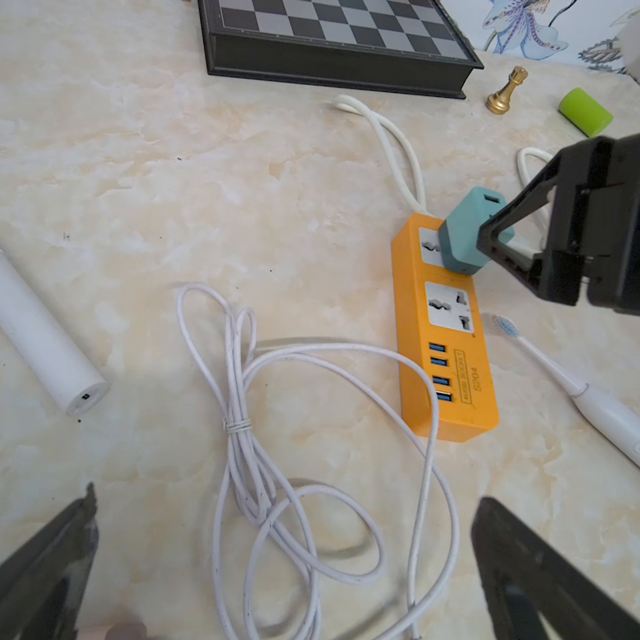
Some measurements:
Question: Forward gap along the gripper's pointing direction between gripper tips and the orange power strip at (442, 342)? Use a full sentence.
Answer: To be level with the orange power strip at (442, 342), the gripper must still advance 15.2 cm.

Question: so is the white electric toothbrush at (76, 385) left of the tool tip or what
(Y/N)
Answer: Y.

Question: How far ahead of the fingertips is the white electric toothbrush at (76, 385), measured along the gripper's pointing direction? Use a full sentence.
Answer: Moving straight along its axis, the tool tip reaches the level of the white electric toothbrush at (76, 385) after 9.9 cm.

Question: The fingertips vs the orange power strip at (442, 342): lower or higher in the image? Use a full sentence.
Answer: In the image, the fingertips appear lower than the orange power strip at (442, 342).

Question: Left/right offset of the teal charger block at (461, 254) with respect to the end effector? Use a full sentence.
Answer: Seen from the wrist camera, the teal charger block at (461, 254) is offset from the fingertips by 12.3 cm right.

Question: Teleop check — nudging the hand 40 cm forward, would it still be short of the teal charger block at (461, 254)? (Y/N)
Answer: N.

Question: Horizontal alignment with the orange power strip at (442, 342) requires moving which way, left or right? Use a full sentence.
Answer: The orange power strip at (442, 342) lies to the gripper's right.

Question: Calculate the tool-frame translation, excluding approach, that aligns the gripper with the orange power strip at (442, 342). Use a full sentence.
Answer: The sideways and vertical offset from the gripper's axis to the orange power strip at (442, 342) is 10.2 cm right and 4.7 cm down.

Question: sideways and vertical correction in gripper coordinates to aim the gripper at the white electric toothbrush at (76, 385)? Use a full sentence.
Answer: The alignment correction needed for the white electric toothbrush at (76, 385) in gripper coordinates is 10.9 cm left and 3.8 cm down.

